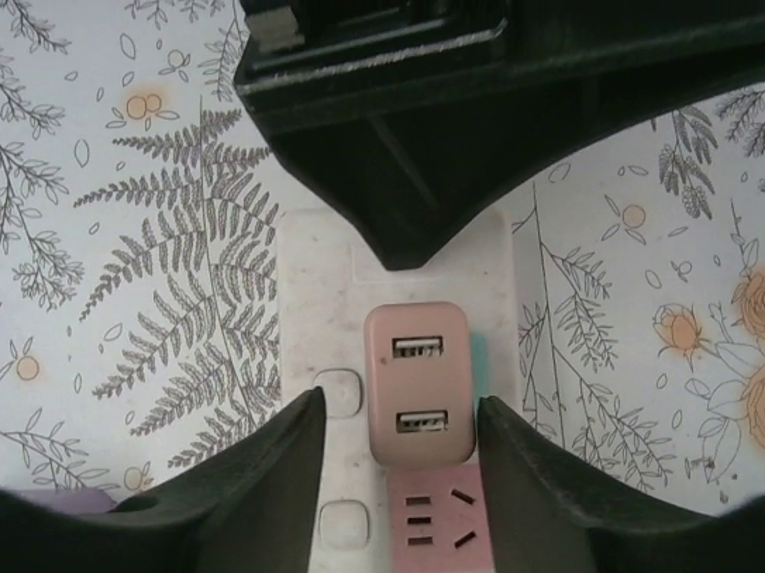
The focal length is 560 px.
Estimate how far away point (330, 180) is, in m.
0.128
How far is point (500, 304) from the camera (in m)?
0.181
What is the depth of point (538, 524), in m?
0.080
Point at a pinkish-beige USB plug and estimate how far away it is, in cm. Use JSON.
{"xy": [421, 383], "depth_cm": 13.3}
